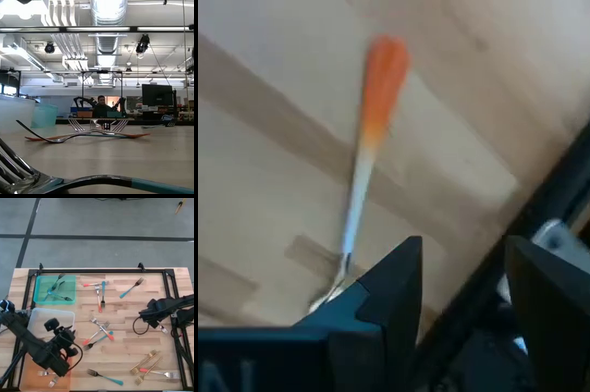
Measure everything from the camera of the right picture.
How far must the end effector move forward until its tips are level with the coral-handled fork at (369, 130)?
6.3 centimeters.

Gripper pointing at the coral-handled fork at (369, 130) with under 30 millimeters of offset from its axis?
Nope.

